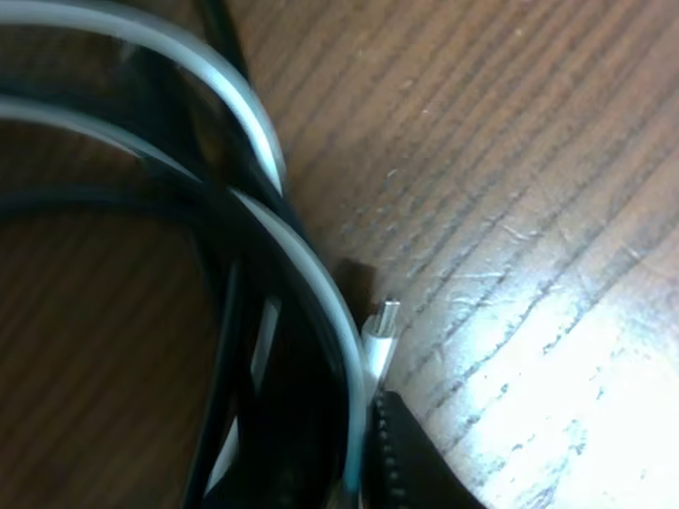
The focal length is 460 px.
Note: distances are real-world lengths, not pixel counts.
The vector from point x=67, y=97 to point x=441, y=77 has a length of 7.1 centimeters.
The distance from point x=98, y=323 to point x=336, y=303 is 4.9 centimeters.
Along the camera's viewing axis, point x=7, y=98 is 8.6 centimeters out.
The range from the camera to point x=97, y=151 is 8.8 centimeters.
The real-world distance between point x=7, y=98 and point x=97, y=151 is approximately 1.9 centimeters.
